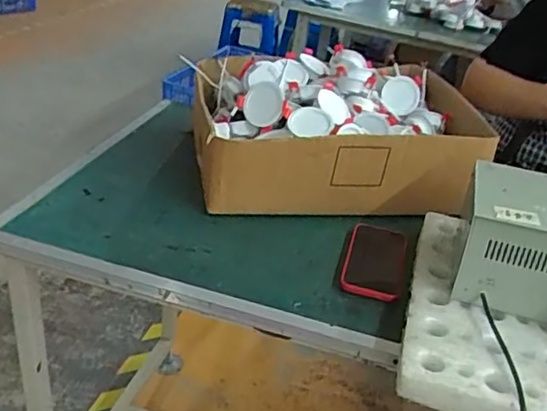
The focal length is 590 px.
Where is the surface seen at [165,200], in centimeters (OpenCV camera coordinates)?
(-17.2, -0.8, 95.5)

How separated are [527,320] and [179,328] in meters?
1.251

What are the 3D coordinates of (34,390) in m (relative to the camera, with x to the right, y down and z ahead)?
(-0.390, 0.301, 0.981)

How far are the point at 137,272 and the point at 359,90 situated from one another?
48.9 cm

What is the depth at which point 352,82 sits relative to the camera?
1.023m

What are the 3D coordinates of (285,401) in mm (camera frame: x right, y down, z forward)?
(32, 528, 1604)

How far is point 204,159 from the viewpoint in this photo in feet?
3.007

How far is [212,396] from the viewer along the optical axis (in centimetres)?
160.7

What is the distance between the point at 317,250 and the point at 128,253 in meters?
0.266

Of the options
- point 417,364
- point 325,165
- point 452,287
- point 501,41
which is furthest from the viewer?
point 501,41

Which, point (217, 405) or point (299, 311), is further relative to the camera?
point (217, 405)

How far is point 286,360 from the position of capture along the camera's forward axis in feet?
5.584

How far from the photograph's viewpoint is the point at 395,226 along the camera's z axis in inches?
38.32

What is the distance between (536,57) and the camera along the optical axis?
1179 millimetres

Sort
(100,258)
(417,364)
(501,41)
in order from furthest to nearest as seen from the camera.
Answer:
1. (501,41)
2. (100,258)
3. (417,364)

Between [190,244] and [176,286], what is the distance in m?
0.093

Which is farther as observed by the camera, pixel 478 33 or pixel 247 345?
pixel 478 33

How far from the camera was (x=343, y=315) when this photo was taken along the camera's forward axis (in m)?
0.756

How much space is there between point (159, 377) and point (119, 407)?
0.198 metres

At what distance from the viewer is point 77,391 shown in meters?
1.573

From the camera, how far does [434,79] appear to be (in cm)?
109.8

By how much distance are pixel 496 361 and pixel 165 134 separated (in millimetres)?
790

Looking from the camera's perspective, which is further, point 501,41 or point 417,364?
point 501,41
